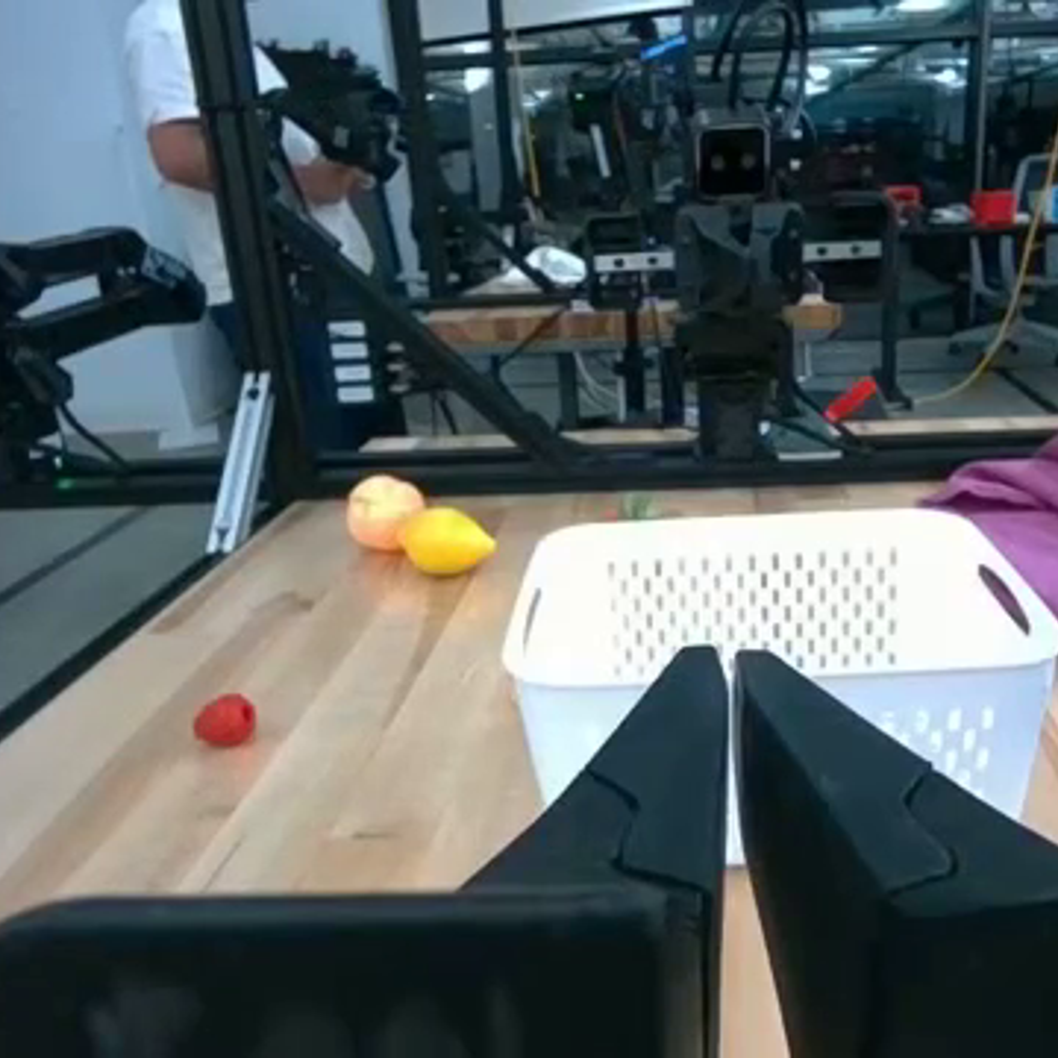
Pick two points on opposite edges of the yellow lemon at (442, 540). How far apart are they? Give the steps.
Physical size ≈ 4.9 cm
Opposite edges: (417, 515), (471, 569)
Size in pixels = √((471 − 417)² + (569 − 515)²) = 76 px
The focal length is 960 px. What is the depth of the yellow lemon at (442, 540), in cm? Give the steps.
Distance from the camera = focal length × physical size ÷ size in pixels = 960 × 4.9 ÷ 76 = 61.9 cm
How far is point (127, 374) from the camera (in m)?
3.755
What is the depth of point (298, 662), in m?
0.520
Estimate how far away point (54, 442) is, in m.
0.824
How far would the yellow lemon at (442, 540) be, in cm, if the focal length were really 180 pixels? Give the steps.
Distance from the camera = focal length × physical size ÷ size in pixels = 180 × 4.9 ÷ 76 = 11.6 cm
